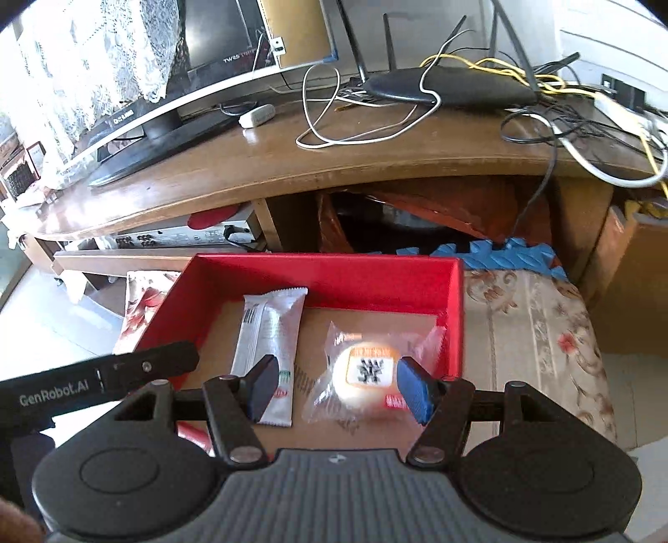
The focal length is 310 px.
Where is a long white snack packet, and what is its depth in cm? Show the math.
Location: (272, 315)
Opposite edges: (236, 350), (295, 357)
Apparent size = √((295 - 236)² + (357 - 350)²) = 59 px
Actual size ≈ 5.6 cm
Depth = focal length × actual size / apparent size = 310 × 5.6 / 59 = 29.4 cm
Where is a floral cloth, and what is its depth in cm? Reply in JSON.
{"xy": [527, 327], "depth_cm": 25.6}
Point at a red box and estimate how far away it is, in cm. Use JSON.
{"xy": [425, 285], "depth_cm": 27.3}
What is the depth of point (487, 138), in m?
0.256
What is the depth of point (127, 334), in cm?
36.3
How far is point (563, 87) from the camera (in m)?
0.263
